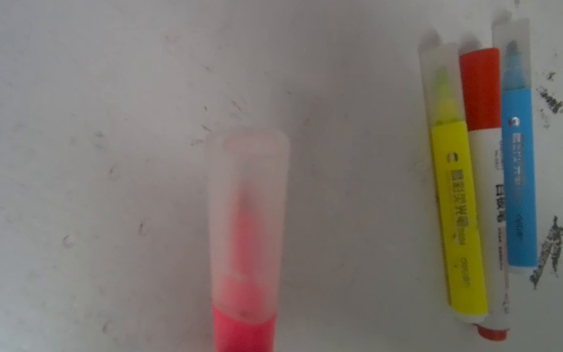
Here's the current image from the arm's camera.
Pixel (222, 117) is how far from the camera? 0.124 m
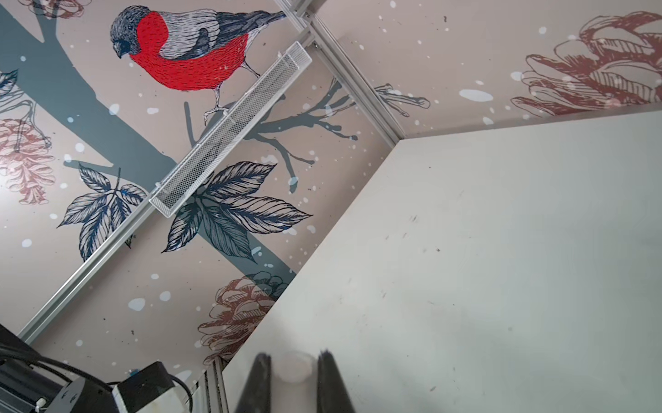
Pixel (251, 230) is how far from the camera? 0.768 m
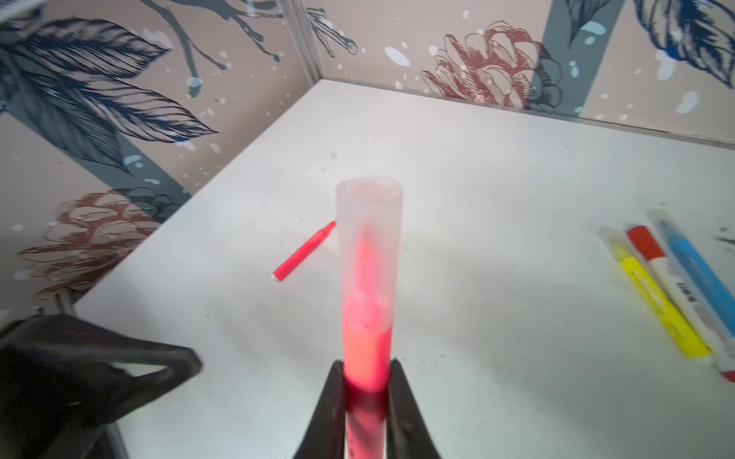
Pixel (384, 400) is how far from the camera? 0.075 m
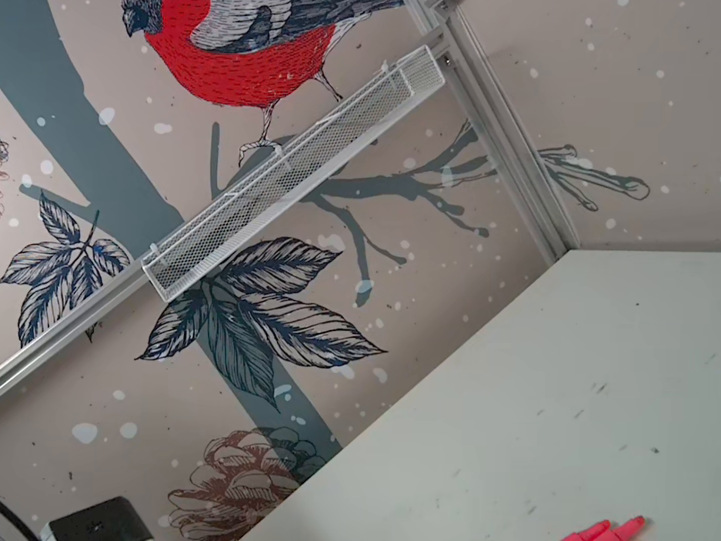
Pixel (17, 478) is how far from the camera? 0.615 m
